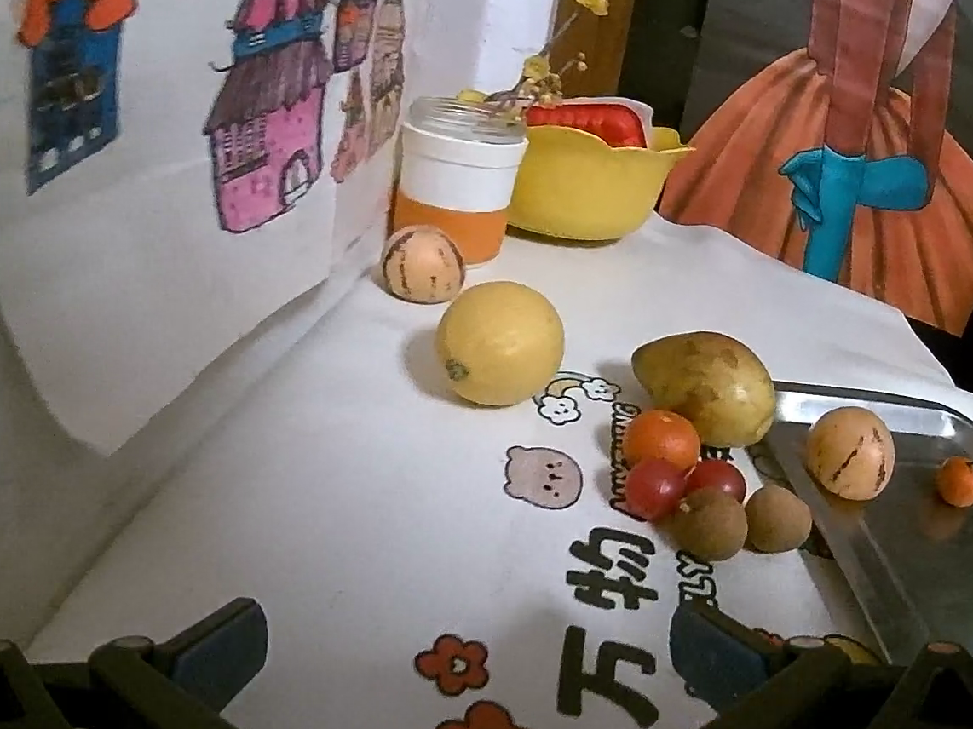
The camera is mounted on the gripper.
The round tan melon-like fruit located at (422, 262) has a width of 4.7 cm.
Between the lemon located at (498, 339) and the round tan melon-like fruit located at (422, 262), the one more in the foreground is the lemon.
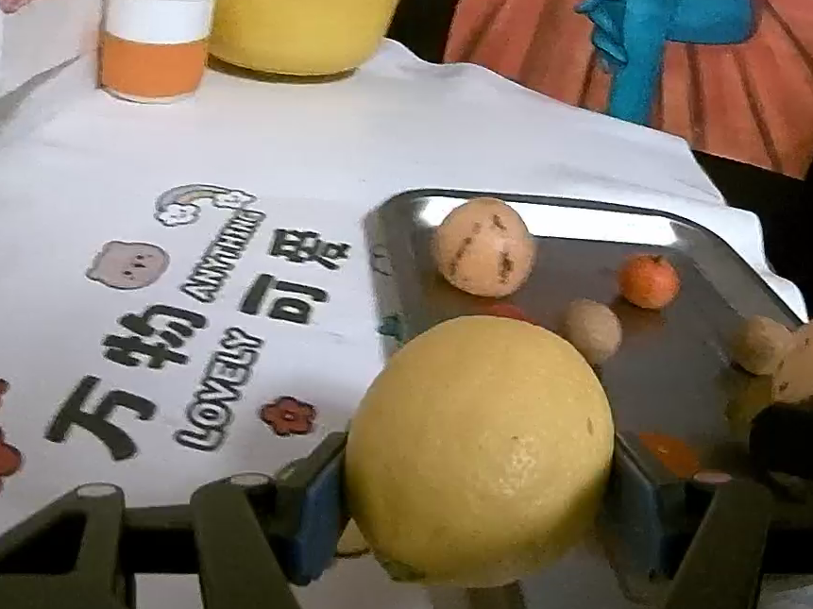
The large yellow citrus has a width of 5.0 cm.
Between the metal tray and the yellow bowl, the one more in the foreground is the metal tray.
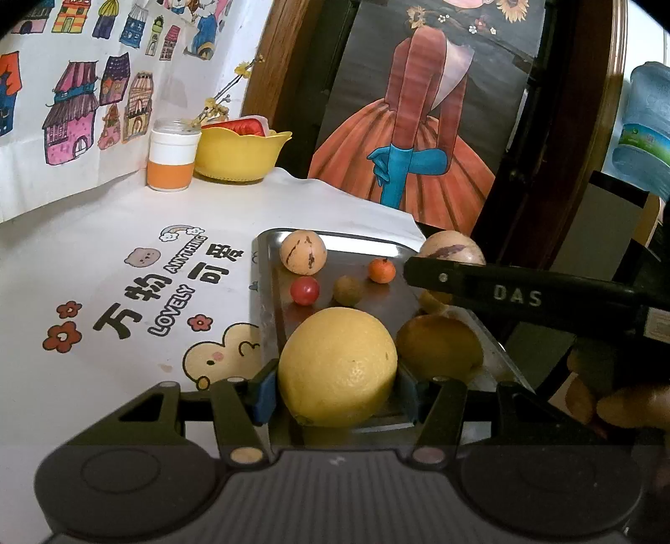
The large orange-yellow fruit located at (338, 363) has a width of 5.0 cm.
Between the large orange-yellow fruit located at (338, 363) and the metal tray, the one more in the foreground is the large orange-yellow fruit.
